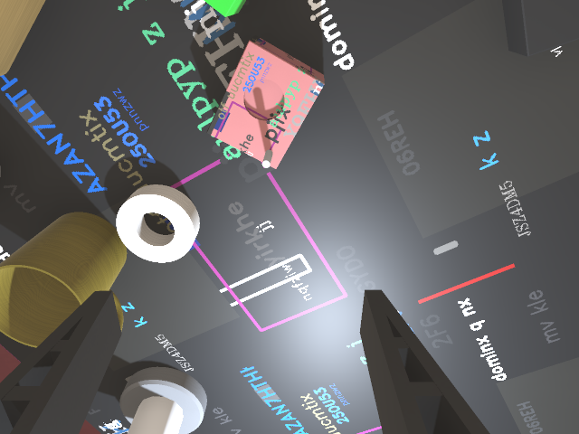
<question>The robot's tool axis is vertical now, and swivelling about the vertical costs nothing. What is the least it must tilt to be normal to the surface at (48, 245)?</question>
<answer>87°.</answer>
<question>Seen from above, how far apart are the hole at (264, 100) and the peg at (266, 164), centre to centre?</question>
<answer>1.5 in.</answer>
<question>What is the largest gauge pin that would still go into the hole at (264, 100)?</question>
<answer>1.1 in.</answer>
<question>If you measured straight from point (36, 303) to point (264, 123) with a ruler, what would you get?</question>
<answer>9.6 in.</answer>
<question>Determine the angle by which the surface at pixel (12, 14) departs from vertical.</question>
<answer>0°.</answer>
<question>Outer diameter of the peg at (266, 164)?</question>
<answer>0.2 in.</answer>
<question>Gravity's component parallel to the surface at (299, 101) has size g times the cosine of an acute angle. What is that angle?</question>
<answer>90°.</answer>
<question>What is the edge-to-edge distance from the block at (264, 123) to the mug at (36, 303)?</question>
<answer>5.3 in.</answer>
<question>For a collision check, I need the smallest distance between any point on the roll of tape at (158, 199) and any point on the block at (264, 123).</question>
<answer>2.7 in.</answer>
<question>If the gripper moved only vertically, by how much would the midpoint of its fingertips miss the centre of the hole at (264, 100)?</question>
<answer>0.7 in.</answer>
